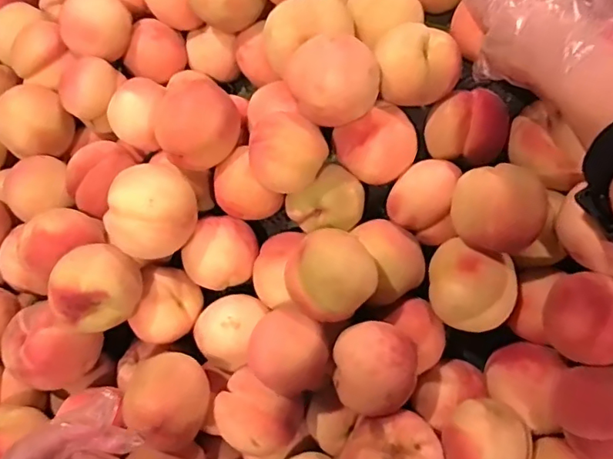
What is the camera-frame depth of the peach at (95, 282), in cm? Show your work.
Opposite edges: (47, 289), (143, 289)
Physical size parallel to the image plane ≈ 7.7 cm
Apparent size = 143 - 47 = 96 px
Focal length ≈ 520 px
Distance = focal length · physical size / apparent size = 520 · 7.7 / 96 = 41.7 cm
